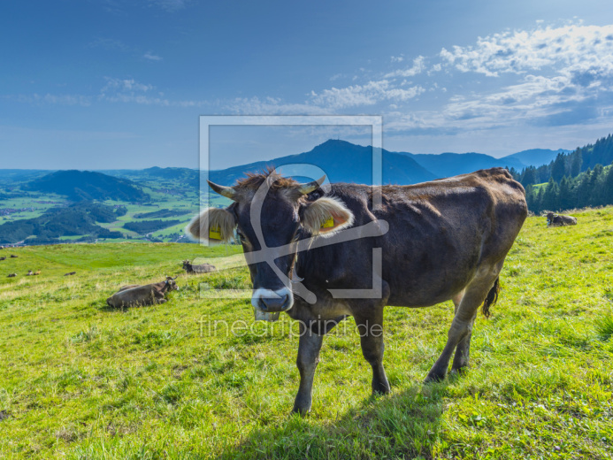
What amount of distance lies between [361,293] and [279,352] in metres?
3.89

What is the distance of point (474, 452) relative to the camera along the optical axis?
3.26 m

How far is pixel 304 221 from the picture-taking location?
4.50 meters

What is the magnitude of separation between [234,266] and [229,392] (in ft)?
56.3

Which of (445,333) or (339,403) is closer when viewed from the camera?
(339,403)

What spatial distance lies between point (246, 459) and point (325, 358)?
12.4 feet

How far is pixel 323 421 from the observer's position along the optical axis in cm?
466

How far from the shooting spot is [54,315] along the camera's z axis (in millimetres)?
15229

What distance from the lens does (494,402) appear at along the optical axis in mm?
3974

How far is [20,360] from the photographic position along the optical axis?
9.35 m

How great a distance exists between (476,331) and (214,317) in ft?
25.7

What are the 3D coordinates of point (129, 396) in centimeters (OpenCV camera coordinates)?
(-341, 321, 637)

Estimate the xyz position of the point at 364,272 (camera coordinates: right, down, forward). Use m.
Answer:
(0.81, 0.59, 4.78)

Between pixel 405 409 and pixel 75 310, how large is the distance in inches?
659

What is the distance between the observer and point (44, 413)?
6.03m

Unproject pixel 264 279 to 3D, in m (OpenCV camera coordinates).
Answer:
(-0.49, 0.58, 3.99)

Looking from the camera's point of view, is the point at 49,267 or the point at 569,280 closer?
the point at 569,280

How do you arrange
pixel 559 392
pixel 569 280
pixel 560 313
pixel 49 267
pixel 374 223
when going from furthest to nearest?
pixel 49 267 → pixel 569 280 → pixel 560 313 → pixel 374 223 → pixel 559 392

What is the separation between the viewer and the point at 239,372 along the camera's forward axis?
6847mm

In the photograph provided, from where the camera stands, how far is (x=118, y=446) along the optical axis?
4074 millimetres

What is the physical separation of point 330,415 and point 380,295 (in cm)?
185

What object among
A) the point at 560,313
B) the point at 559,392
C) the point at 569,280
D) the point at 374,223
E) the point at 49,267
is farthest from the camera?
the point at 49,267

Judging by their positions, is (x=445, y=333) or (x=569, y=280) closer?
(x=445, y=333)
